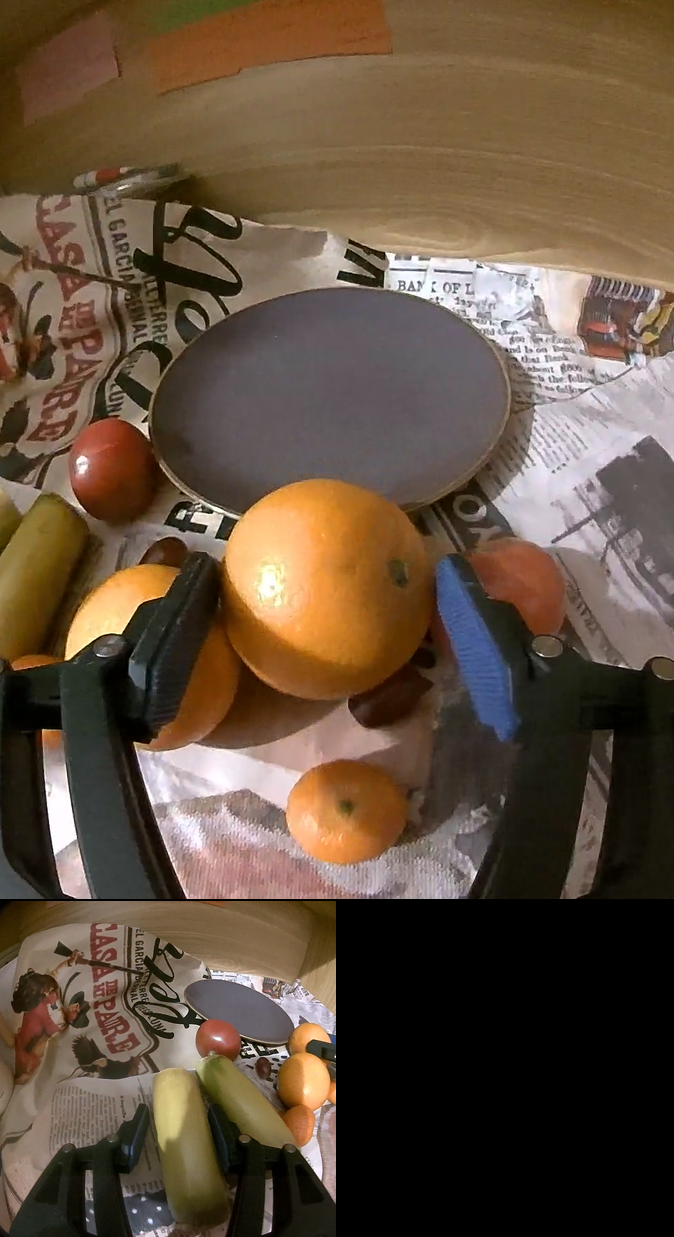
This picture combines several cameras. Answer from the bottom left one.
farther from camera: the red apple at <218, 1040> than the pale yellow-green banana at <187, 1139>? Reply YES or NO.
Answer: YES
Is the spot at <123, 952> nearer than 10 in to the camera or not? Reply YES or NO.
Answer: YES
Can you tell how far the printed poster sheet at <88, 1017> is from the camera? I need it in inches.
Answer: Its depth is about 8.1 in.
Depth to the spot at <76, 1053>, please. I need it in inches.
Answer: 6.5 in or so.
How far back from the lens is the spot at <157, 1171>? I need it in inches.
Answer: Depth: 3.5 in.
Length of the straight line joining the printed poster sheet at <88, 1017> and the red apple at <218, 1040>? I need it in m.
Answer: About 0.183 m, straight-line.
